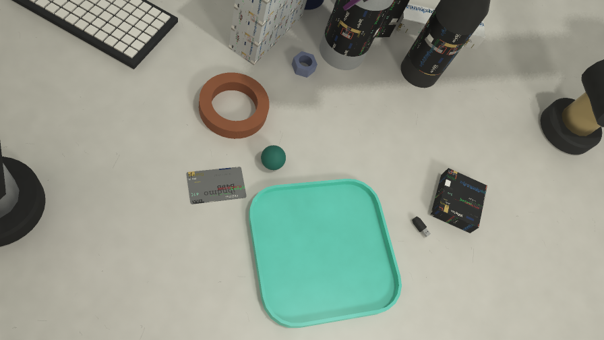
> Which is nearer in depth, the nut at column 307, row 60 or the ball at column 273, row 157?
The ball.
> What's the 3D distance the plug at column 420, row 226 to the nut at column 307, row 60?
Approx. 35.9 centimeters.
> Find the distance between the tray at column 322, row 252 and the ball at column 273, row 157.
Approx. 16.4 centimeters.
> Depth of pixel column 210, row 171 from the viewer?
Approx. 78.5 centimeters.
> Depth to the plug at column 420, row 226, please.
Approx. 80.9 centimeters.
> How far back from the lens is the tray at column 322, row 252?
Approx. 76.3 centimeters.
